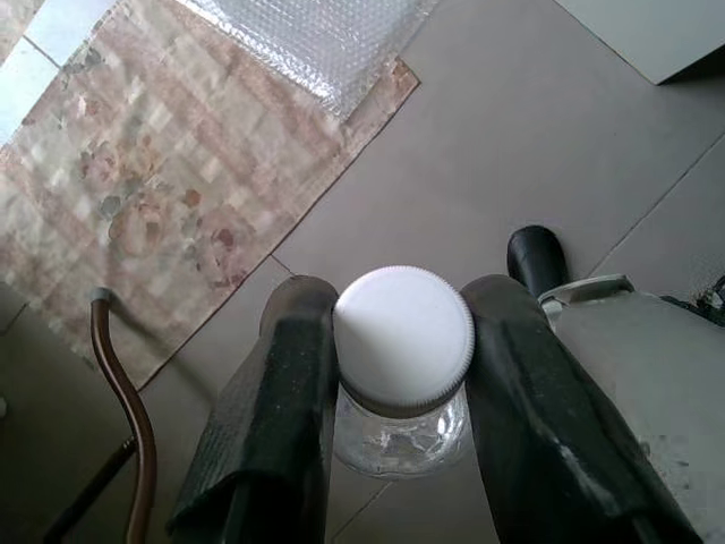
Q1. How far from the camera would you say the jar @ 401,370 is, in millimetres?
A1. 77 millimetres

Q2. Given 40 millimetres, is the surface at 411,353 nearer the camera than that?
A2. no

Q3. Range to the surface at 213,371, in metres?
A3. 0.681 metres

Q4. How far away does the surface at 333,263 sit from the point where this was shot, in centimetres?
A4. 64.1 centimetres

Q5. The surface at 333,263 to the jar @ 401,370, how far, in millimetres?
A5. 566 millimetres

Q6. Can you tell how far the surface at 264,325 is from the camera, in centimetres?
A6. 7.9 centimetres

